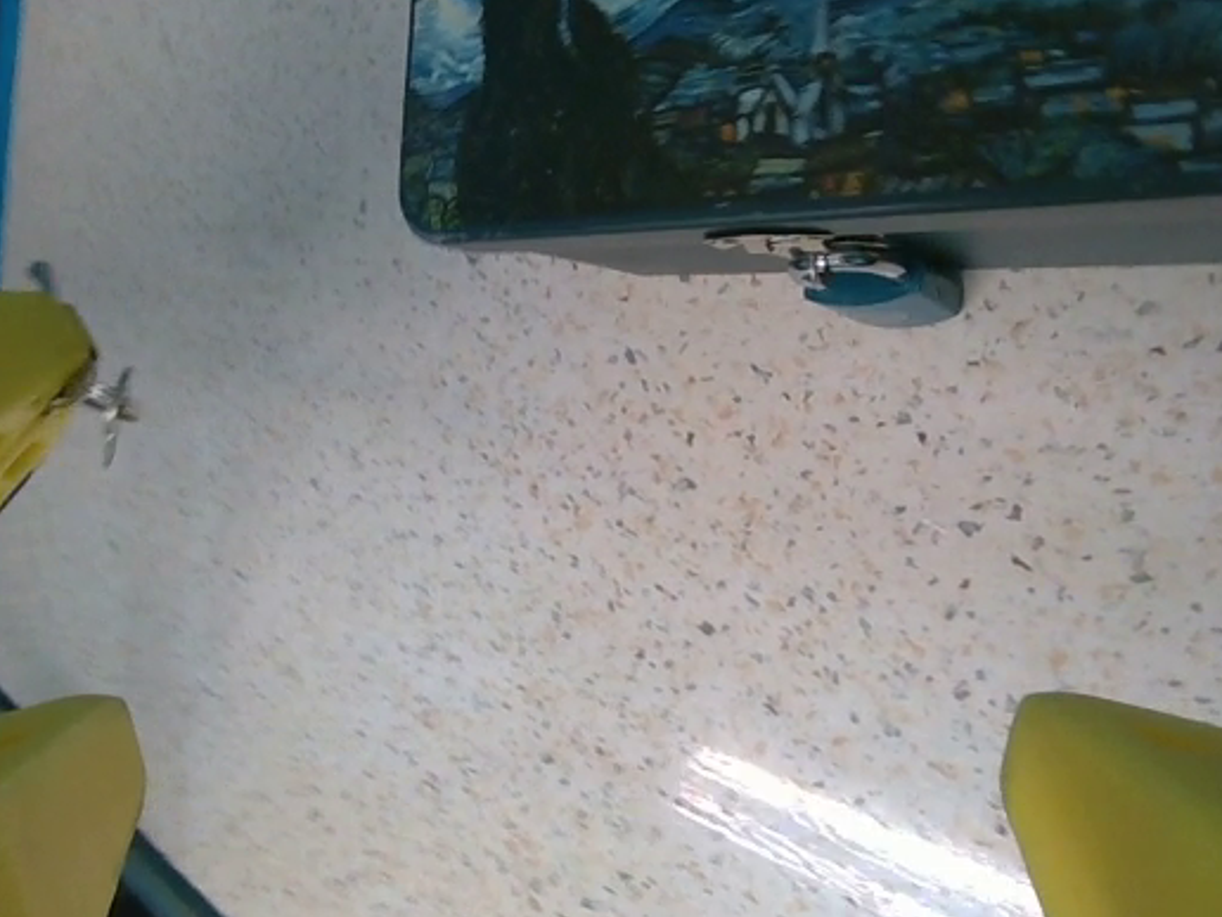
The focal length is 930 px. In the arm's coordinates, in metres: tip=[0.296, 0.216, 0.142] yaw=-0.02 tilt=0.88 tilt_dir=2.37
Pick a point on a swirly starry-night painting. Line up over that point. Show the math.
Swirly starry-night painting: pixel (680, 17)
Going straight down, the gripper lands at: (986, 606)
Error right in the picture ≈ -0.020 m
Error up in the picture ≈ 0.104 m
Picture right, in the arm's axes = (cos(yaw), sin(yaw)) = (cos(-0.02), sin(-0.02)) = (1.000, -0.020)
Picture up, in the arm's axes = (-sin(yaw), cos(yaw)) = (0.020, 1.000)
Move = error right · picture right + error up · picture up = -0.020 · (1.000, -0.020) + 0.104 · (0.020, 1.000) = (-0.018, 0.104) m
Goal = tip + move = (0.296, 0.216) + (-0.018, 0.104) = (0.278, 0.320) m
Distance to move = √((-0.018)² + 0.104²) = 0.106 m
Lined up to begin with (within 0.02 m)? 0.106 ≥ 0.02, so no
